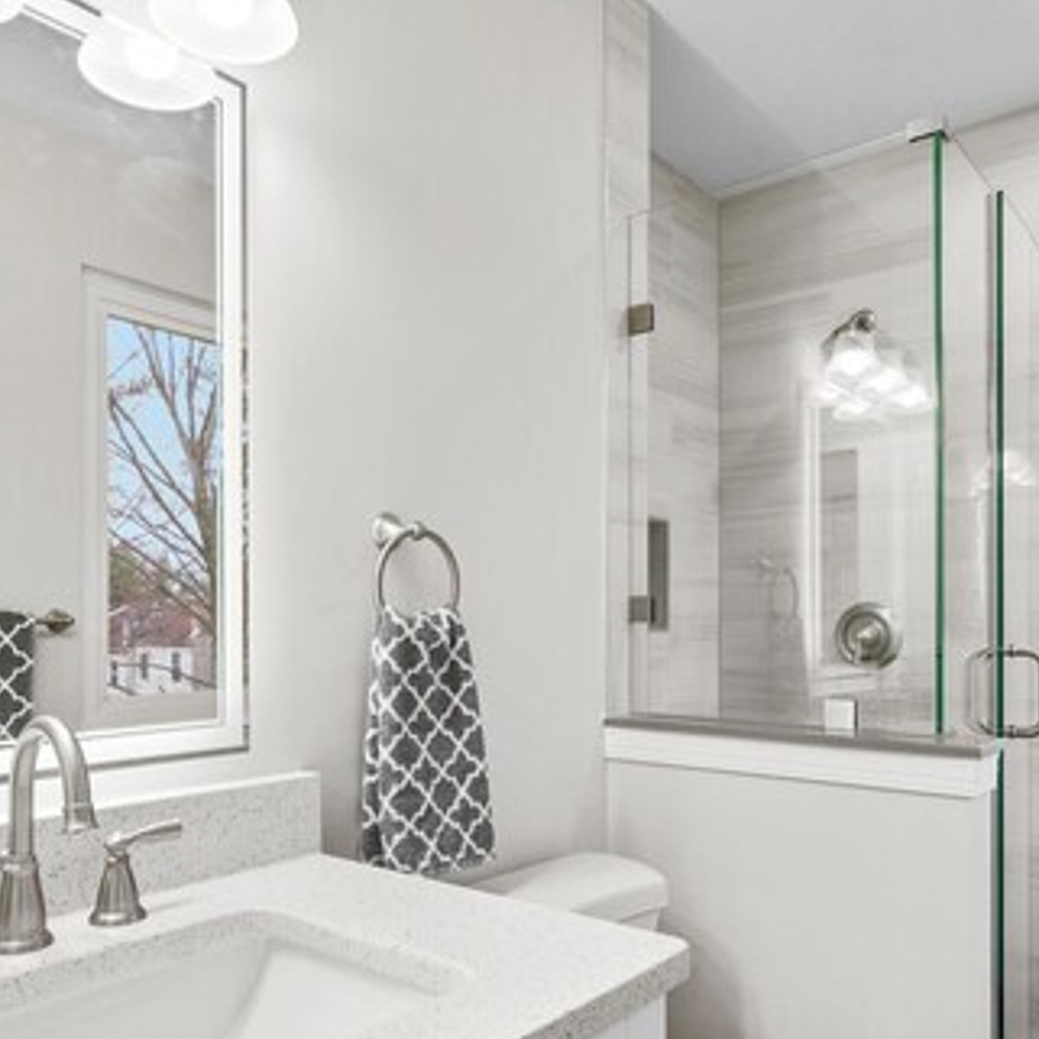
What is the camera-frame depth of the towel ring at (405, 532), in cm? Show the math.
Edges: (384, 511), (384, 607)
True size parallel to the image plane ≈ 14.4 cm
Size in pixels = 607 − 511 = 96 px
Focal length ≈ 970 px
Distance = focal length × true size ÷ size in pixels = 970 × 14.4 ÷ 96 = 145.5 cm
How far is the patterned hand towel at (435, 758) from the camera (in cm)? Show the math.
Edges: (429, 609), (429, 876)
True size parallel to the image plane ≈ 38.6 cm
Size in pixels = 876 − 609 = 267 px
Distance = focal length × true size ÷ size in pixels = 970 × 38.6 ÷ 267 = 140.2 cm
